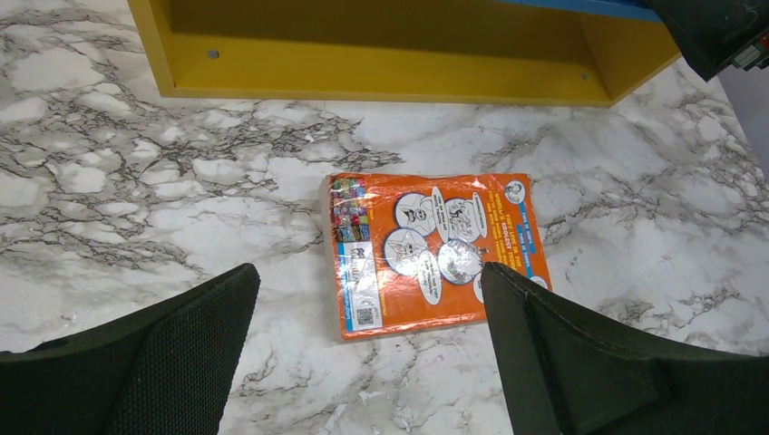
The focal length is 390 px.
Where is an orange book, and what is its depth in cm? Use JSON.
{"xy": [417, 228], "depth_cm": 32.9}
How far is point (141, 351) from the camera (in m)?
0.077
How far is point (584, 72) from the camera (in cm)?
49.0
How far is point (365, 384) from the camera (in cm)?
30.2
